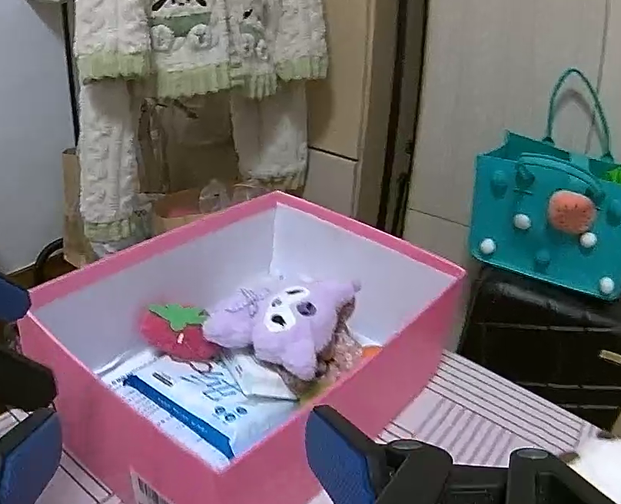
Quick one: pixel (576, 431) nearer the lens than pixel (448, 186)? Answer: yes
Where along the depth axis is pixel (253, 299), counting from the camera (cm)? No need to be exact. Just the number. Answer: 44
In terms of depth, which comes first from the camera: pixel (399, 397) or pixel (216, 84)? Answer: pixel (399, 397)
Depth estimate for pixel (117, 77), please. In cm, please. No need to be exact. Just the number. Answer: 90
depth from camera for pixel (25, 235)
In cm, please. No need to be exact. Just the number. Answer: 154
